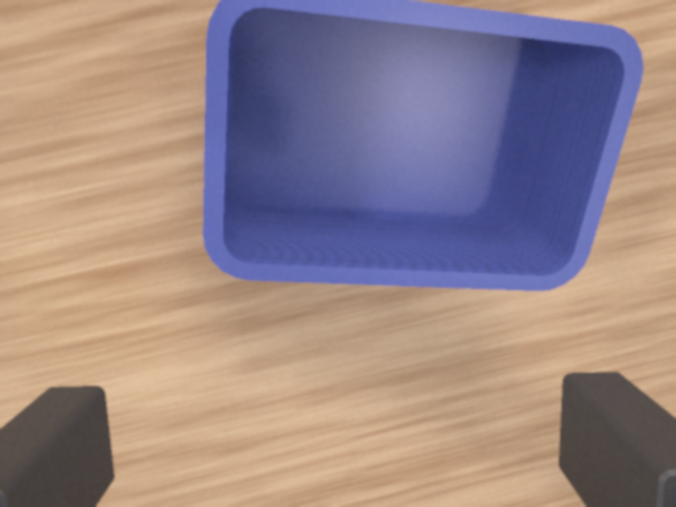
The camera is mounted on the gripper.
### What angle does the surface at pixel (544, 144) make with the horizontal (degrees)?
90

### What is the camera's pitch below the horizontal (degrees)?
65

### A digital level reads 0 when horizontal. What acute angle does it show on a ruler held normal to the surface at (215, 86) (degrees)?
90

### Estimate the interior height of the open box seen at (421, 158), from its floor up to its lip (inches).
2.2

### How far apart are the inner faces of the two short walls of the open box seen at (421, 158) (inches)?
5.2

